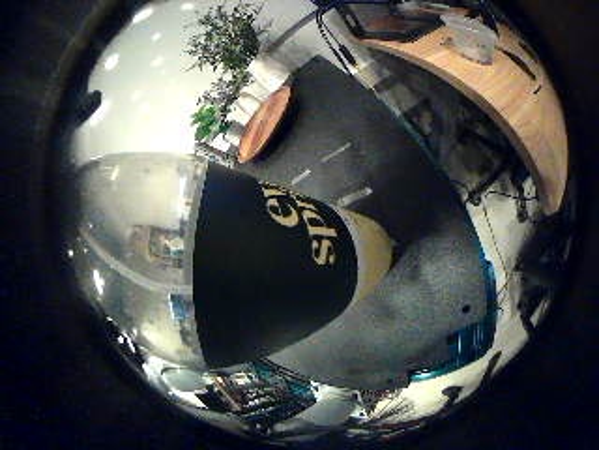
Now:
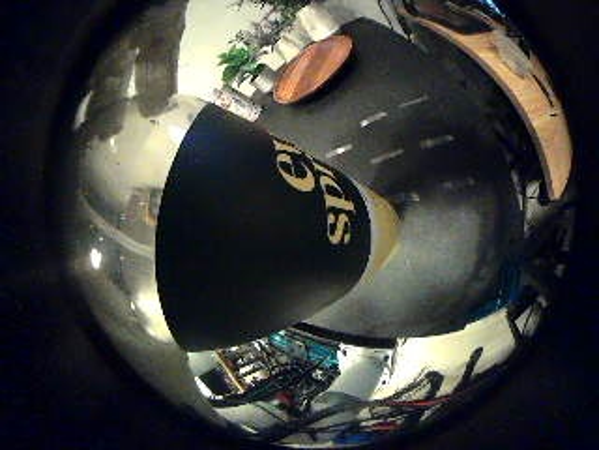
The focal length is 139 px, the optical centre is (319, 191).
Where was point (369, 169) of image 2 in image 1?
hidden
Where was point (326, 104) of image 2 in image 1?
[272, 161]
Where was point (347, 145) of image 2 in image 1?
hidden
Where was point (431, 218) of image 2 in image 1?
hidden
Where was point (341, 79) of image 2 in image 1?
[285, 134]
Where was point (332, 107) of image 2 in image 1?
[275, 165]
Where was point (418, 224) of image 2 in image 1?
hidden
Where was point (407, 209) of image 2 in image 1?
hidden
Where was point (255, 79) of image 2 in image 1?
[225, 135]
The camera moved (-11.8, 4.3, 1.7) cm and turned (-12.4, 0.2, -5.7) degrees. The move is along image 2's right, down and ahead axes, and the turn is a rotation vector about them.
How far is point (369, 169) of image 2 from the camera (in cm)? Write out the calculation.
Same point in image 1: hidden, so can't triangulate
Depth by eye ≈ 20.3 cm
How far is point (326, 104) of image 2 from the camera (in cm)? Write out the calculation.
Same point in image 1: (272, 161)
Lens distortion: too large to triangulate
Depth by eye ≈ 27.8 cm
